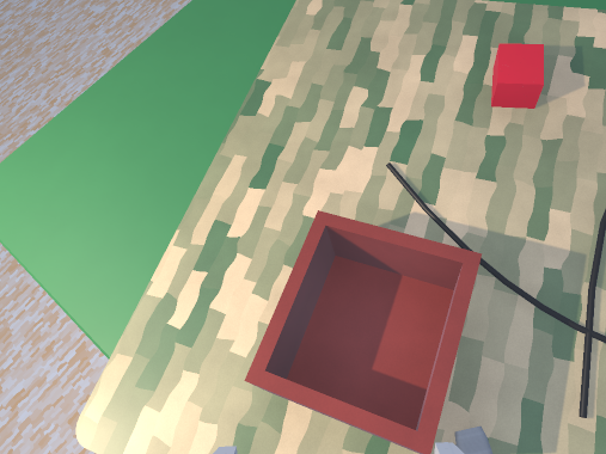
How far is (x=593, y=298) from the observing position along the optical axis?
0.24 m

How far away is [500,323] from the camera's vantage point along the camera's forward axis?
24.6cm

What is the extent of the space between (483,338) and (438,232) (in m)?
0.07

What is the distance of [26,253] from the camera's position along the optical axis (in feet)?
1.11

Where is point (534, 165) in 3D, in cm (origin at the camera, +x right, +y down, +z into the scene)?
(15.6, -4.1, 28.8)

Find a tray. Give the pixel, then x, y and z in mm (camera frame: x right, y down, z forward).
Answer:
(369, 329), at (40, 61, 257)

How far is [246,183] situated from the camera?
328 millimetres

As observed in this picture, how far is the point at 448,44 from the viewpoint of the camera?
0.35m

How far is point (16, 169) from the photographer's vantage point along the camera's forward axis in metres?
0.38

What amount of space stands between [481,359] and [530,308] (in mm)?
42

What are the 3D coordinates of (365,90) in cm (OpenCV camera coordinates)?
(5.0, -10.9, 34.7)

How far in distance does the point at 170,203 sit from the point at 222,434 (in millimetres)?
168

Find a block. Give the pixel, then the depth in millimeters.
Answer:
(518,75), 296 millimeters

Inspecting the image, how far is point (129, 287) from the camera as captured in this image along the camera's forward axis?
307 millimetres

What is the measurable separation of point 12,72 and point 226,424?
2162 mm

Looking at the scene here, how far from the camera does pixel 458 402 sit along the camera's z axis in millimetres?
232
